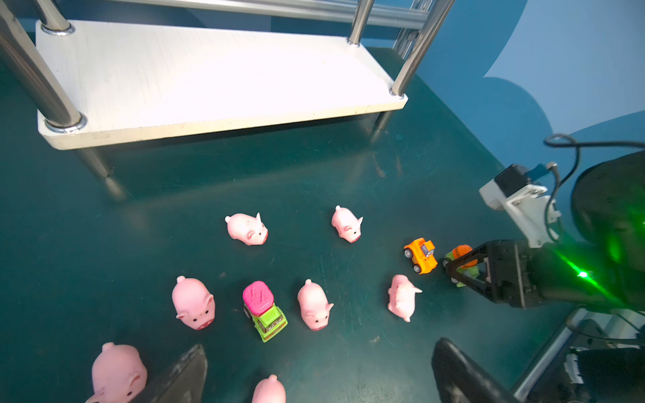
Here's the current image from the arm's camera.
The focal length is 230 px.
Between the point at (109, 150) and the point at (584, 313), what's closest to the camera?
point at (109, 150)
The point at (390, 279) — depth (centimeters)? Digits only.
30.6
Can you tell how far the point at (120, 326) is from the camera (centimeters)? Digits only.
20.9
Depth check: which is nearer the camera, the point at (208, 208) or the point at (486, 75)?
point at (208, 208)
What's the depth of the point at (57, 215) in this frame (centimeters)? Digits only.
23.7
